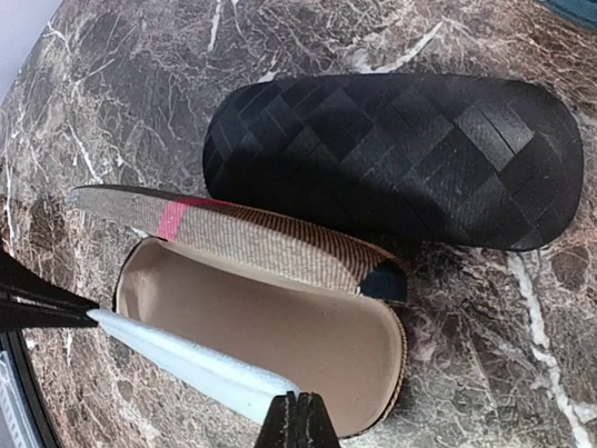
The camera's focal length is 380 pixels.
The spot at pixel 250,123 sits 153 millimetres from the camera.
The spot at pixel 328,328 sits 155 millimetres from the camera.
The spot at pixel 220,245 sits 104 millimetres from the camera.
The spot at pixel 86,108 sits 293 millimetres from the camera.
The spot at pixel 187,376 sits 122 millimetres from the camera.
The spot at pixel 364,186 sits 129 millimetres from the camera.
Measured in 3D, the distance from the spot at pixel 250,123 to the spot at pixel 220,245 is 68 millimetres.
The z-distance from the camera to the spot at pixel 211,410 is 186 millimetres.
